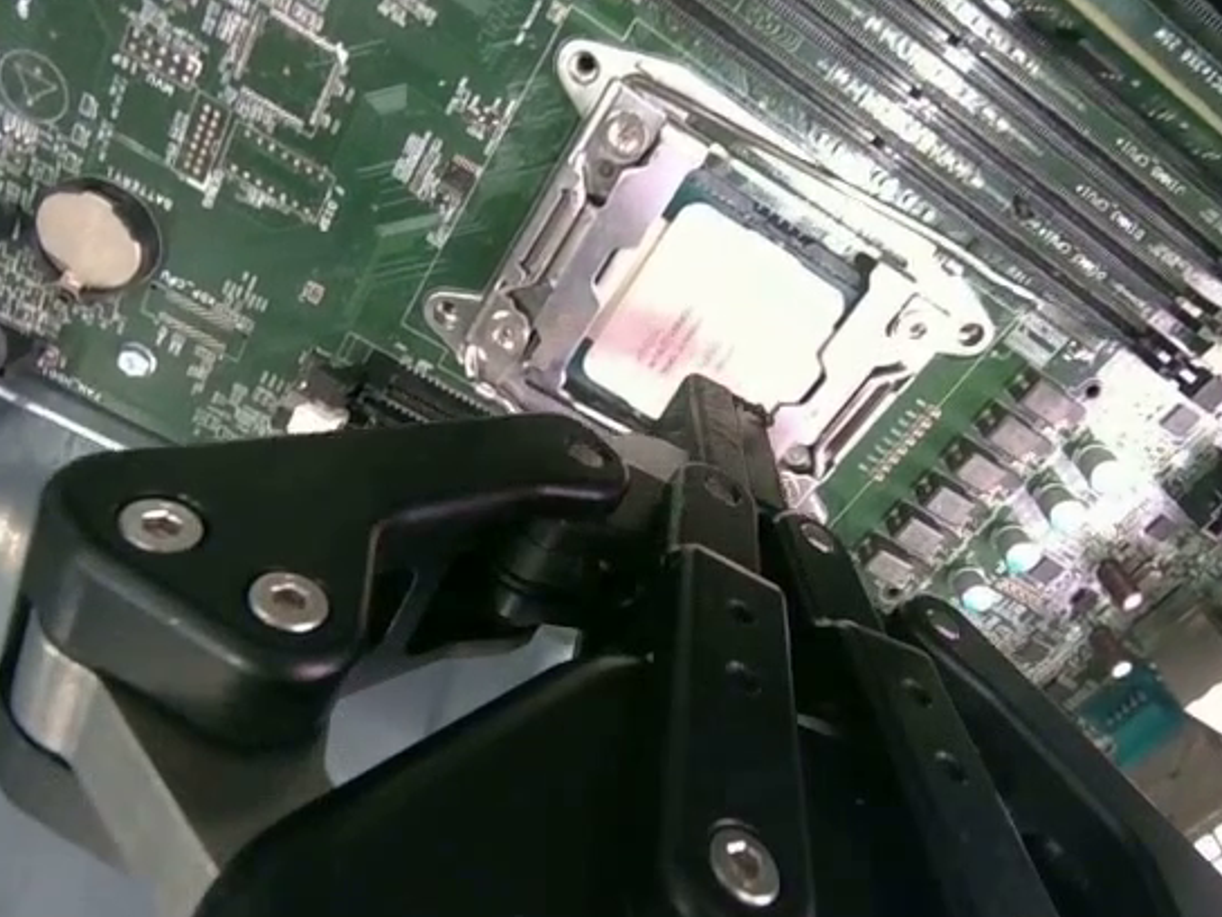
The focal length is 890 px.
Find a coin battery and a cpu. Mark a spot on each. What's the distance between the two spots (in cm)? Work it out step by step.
Coin battery: at (99, 234), depth: about 17.4 cm
Cpu: at (708, 313), depth: about 17.9 cm
Gap across the image: about 12.2 cm
Depth gap = 17.9 - 17.4 = 0.5 cm
Total distance = sqrt(gap across the image^2 + depth gap^2) = sqrt(12.2^2 + 0.5^2) = 12.2 cm
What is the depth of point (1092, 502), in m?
0.211
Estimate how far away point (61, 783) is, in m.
0.076
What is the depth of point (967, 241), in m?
0.178
